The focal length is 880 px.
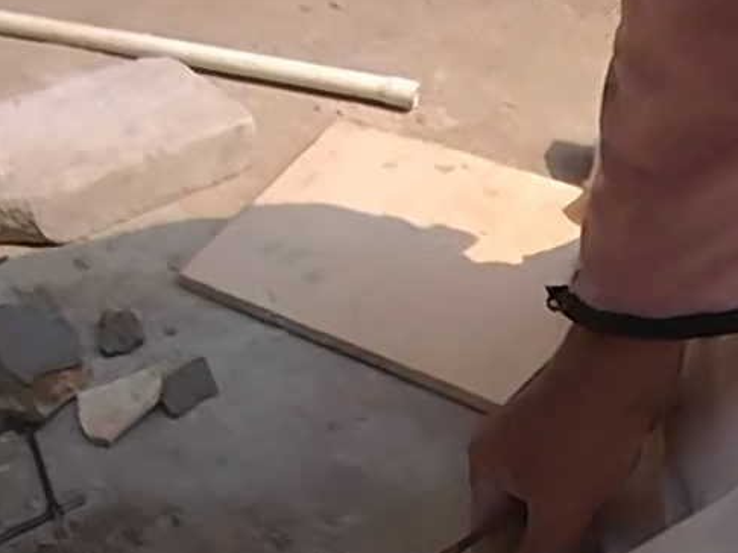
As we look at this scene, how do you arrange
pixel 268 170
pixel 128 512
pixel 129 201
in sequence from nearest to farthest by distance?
pixel 128 512, pixel 129 201, pixel 268 170

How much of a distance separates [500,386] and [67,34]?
2.945ft

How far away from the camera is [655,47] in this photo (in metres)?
0.317

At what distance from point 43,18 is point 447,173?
0.711m

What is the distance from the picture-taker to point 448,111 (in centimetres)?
122.3

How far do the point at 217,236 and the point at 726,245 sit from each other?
2.156 ft

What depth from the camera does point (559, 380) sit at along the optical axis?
1.255 ft

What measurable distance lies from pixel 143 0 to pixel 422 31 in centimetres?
46.8

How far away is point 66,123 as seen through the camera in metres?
0.974

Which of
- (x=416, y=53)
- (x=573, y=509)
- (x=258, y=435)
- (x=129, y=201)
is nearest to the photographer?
(x=573, y=509)

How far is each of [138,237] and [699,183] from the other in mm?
719

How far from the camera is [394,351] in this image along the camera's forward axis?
83.1 centimetres

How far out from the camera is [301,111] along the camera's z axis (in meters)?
1.202

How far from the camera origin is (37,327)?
81.1cm

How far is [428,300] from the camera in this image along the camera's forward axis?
2.884 ft

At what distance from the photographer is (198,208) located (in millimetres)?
1025

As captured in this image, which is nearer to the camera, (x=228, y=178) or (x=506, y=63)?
(x=228, y=178)

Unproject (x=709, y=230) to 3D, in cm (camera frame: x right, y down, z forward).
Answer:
(13.0, -1.8, 34.3)

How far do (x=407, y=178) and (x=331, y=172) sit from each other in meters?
0.090

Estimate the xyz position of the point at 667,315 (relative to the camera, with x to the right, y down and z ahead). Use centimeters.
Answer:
(11.8, 1.5, 35.7)

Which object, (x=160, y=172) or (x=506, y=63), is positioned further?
(x=506, y=63)

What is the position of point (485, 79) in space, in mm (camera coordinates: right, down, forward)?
(168, -285, 1278)

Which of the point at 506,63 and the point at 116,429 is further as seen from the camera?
the point at 506,63
